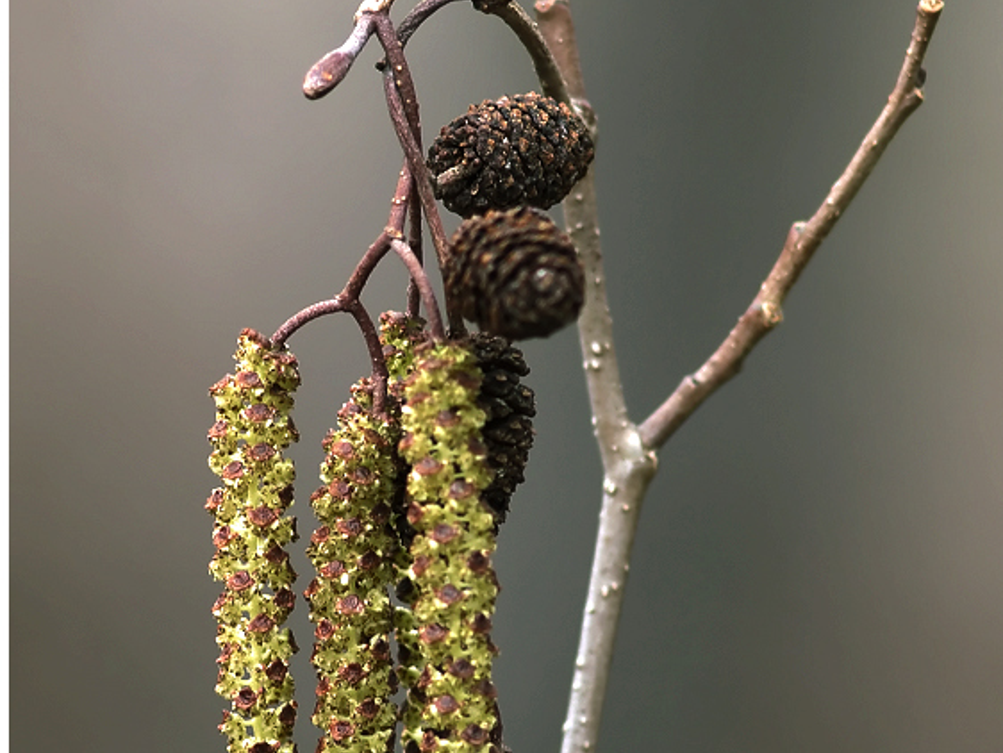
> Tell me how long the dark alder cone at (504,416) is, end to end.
0.5 in.
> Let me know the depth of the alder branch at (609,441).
8.8 in.
